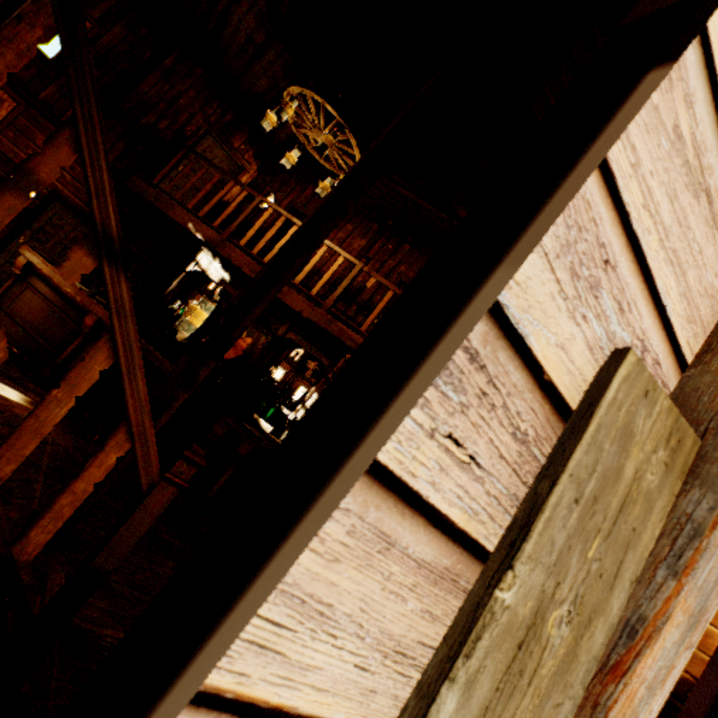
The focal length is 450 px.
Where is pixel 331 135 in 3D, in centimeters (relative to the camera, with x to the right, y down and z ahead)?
(-32, -272, 567)

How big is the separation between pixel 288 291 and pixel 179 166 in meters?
4.79

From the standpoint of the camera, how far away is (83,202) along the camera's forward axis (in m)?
9.31

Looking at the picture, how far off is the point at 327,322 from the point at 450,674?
22.7 ft

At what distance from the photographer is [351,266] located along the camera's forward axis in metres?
9.86

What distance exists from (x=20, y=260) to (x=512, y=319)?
23.9 feet

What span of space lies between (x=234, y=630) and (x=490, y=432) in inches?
15.4

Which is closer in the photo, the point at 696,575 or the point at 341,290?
the point at 696,575

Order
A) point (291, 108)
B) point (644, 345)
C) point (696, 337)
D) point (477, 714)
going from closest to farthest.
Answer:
point (477, 714), point (644, 345), point (696, 337), point (291, 108)

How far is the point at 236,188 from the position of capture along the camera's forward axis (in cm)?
1062

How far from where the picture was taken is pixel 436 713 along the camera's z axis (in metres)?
0.51

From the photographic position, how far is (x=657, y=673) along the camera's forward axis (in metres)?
0.65

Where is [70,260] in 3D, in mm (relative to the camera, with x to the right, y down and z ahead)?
(-1015, -346, 1659)

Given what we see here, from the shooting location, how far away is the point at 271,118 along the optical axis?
20.2 ft

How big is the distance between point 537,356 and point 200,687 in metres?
0.56

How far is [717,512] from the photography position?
2.18 ft

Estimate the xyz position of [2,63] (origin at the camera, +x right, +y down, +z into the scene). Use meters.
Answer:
(-1.10, -0.91, 1.48)

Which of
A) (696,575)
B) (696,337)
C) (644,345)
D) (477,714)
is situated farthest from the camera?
(696,337)

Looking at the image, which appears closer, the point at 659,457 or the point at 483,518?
the point at 483,518

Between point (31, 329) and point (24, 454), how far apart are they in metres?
5.27

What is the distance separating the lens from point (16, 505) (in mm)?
3140

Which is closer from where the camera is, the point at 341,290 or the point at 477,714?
the point at 477,714

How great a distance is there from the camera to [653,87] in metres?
0.64
